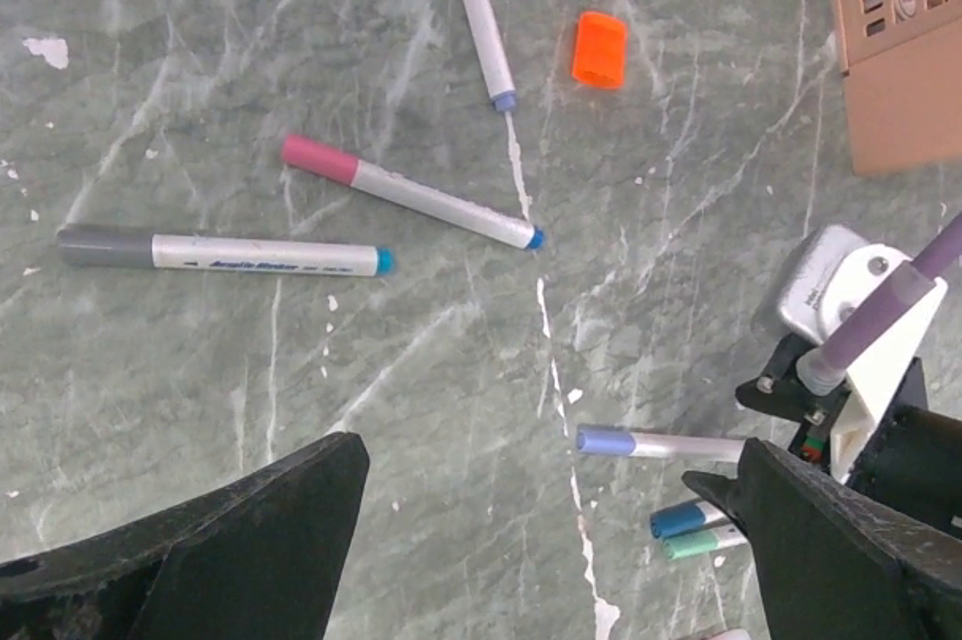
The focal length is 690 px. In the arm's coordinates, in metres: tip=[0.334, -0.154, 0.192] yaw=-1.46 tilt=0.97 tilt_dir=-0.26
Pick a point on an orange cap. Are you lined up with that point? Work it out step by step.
Orange cap: at (601, 30)
Where the gripper would land if lowered straight down: (379, 399)
Gap right in the image ≈ 0.105 m
Gap up in the image ≈ 0.185 m
Image right, in the arm's axes = (cos(yaw), sin(yaw)) = (cos(-1.46), sin(-1.46)) = (0.111, -0.994)
Image up, in the arm's axes = (-sin(yaw), cos(yaw)) = (0.994, 0.111)
Move = gap right * image right + gap up * image up = 0.105 * (0.111, -0.994) + 0.185 * (0.994, 0.111) = (0.196, -0.084) m
Goal = tip + move = (0.334, -0.154) + (0.196, -0.084) = (0.530, -0.238) m
Length of the move = sqrt(0.196^2 + (-0.084)^2) = 0.213 m
Lined up (within 0.02 m)? 0.213 >= 0.02, so no
